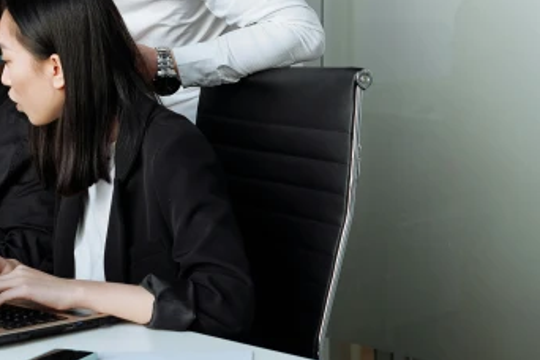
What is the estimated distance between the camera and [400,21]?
322cm

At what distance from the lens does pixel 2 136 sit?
2.71m

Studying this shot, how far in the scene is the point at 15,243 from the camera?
258 centimetres

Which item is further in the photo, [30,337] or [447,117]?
[447,117]

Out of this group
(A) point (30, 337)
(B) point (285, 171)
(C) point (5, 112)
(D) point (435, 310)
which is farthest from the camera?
(D) point (435, 310)

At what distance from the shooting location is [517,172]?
3030 mm

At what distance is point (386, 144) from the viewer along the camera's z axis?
129 inches

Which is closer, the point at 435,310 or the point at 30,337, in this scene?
the point at 30,337

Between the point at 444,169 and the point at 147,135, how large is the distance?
3.63ft

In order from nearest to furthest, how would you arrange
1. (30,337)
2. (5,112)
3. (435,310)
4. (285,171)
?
(30,337) → (285,171) → (5,112) → (435,310)

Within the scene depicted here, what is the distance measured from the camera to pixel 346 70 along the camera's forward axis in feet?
7.26

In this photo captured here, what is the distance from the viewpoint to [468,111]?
3105mm

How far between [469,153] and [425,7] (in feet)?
1.09

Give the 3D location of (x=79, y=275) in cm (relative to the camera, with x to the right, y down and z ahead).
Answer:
(-30, 15, 235)

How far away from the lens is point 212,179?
2164 millimetres

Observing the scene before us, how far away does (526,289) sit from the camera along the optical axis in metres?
3.05

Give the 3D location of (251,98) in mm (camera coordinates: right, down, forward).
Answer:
(-29, -131, 2374)

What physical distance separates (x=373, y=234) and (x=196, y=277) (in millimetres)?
1319

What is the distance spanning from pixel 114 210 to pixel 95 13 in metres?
0.30

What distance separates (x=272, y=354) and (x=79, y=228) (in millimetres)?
596

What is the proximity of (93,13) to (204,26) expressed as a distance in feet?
2.07

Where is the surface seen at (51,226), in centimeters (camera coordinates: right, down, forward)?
(-39, 8, 259)

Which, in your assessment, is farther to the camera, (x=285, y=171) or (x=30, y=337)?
(x=285, y=171)
